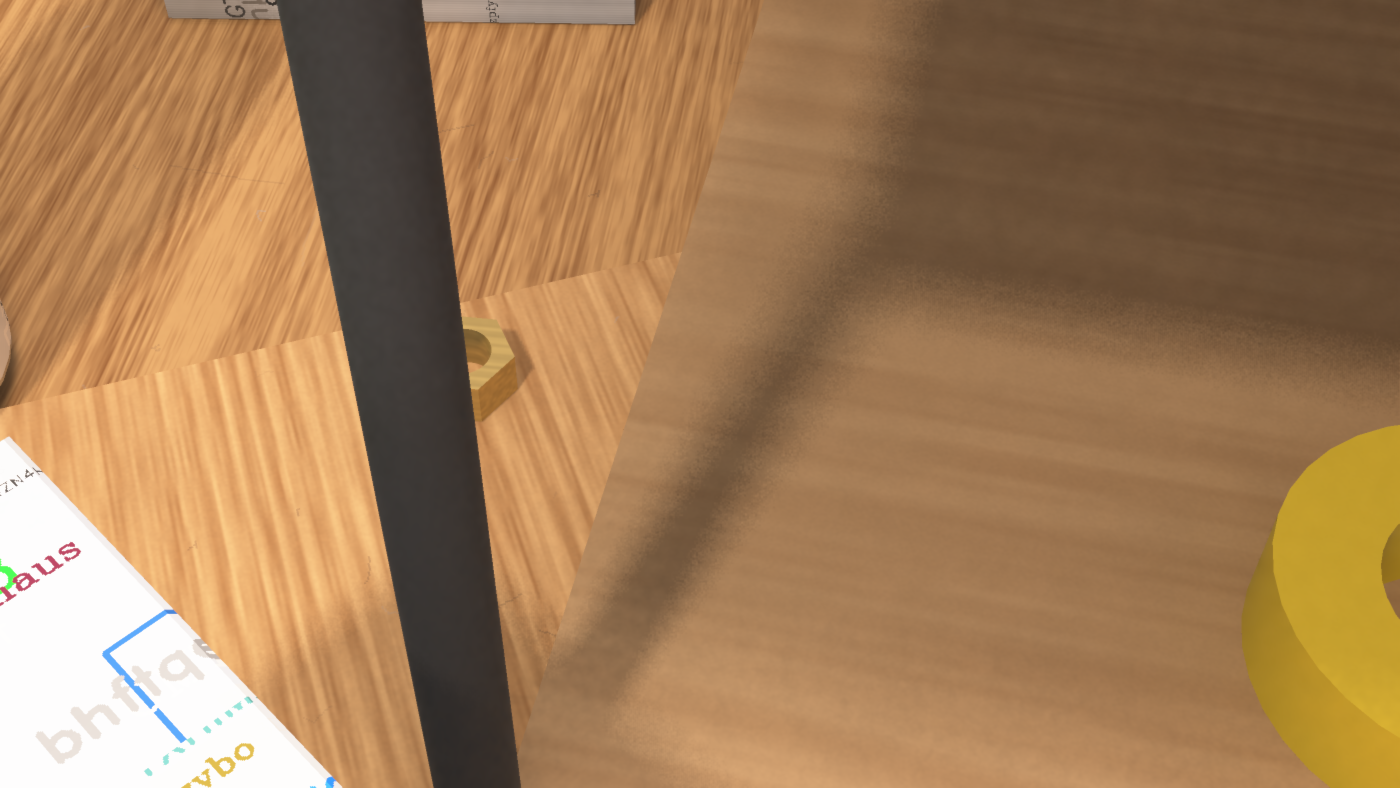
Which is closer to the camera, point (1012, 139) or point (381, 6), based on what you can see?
point (381, 6)

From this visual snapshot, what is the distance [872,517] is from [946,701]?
0.04 meters

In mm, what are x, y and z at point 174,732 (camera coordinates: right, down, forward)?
(-44, 29, 153)

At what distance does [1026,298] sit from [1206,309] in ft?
0.10

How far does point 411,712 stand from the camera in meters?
0.27

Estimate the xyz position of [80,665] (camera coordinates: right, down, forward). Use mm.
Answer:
(-54, 24, 158)

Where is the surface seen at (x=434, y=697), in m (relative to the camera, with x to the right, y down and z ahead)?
(-0.031, 0.035, 0.210)

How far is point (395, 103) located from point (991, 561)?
161 mm

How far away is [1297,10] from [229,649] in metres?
0.25

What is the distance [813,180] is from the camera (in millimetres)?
339

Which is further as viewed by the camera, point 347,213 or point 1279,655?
point 1279,655

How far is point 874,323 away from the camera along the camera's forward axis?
31.5 centimetres

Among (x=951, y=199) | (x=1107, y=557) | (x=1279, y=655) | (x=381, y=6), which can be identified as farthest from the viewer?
(x=951, y=199)

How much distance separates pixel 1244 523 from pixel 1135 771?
0.166ft

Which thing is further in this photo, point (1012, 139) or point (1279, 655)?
point (1012, 139)

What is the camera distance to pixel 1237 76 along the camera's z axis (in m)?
0.36

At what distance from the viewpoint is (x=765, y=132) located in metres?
0.35

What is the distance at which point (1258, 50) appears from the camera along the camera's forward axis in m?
0.37

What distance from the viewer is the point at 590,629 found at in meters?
0.27

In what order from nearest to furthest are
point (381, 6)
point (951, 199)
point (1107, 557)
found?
point (381, 6) < point (1107, 557) < point (951, 199)

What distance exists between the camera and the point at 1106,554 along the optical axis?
0.927 feet

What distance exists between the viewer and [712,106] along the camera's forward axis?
364mm

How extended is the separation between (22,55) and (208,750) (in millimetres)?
260
